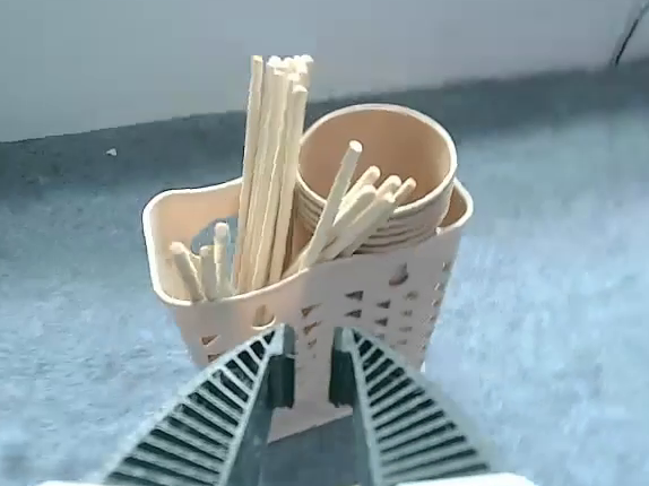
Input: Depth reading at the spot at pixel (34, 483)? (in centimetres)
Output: Around 30.7 cm.
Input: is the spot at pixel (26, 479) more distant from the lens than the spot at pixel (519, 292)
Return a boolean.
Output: False
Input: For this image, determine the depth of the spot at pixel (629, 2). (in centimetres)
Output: Around 54.9 cm.
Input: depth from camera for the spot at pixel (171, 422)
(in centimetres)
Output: Around 9.6 cm.
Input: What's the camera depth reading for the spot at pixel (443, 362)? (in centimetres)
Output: Around 33.9 cm.
